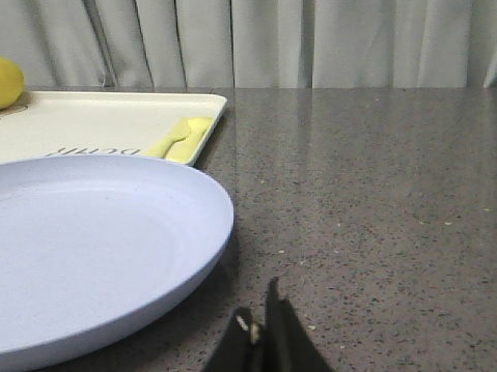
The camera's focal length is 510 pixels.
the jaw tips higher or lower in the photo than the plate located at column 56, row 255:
Lower.
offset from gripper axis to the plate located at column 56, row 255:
Left: 4.9 inches / down: 2.7 inches.
